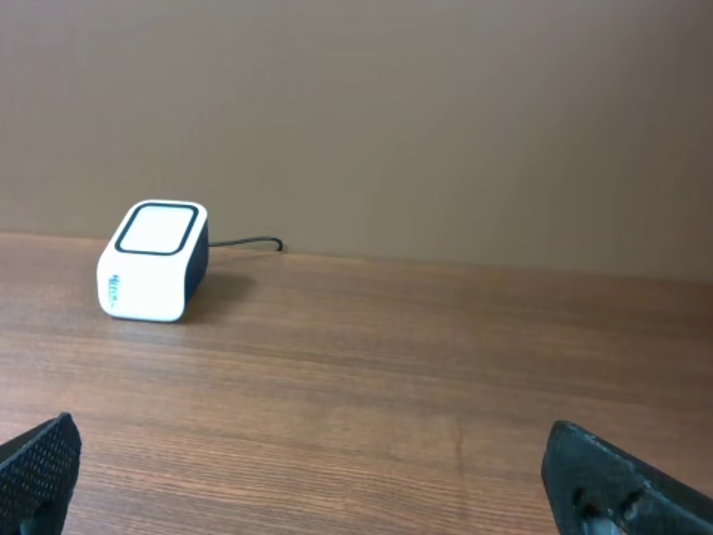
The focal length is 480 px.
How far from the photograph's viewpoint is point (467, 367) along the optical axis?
1.432ft

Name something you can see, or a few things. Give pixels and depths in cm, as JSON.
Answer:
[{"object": "plain tan wall", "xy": [435, 119], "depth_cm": 56.0}]

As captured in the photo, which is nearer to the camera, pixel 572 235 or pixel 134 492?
pixel 134 492

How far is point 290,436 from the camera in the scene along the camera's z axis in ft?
1.133

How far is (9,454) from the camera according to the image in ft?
0.230

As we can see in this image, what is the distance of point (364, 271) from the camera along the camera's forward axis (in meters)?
0.598

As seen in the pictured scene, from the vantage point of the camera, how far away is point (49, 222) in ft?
2.072

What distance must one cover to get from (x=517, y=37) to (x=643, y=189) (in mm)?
232

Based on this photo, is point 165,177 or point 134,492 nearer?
point 134,492

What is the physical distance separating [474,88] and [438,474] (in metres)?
0.407

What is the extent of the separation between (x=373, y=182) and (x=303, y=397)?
0.993ft

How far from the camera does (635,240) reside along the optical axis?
24.18 inches

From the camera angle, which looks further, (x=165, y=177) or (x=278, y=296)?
(x=165, y=177)

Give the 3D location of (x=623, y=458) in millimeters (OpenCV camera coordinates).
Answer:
(41, 30, 79)

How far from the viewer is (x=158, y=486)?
295 millimetres

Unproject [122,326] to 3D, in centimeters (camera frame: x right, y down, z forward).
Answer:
(-22.9, 5.7, 45.2)

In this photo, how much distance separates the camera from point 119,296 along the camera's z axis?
0.450 metres

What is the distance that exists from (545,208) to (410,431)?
0.360 metres
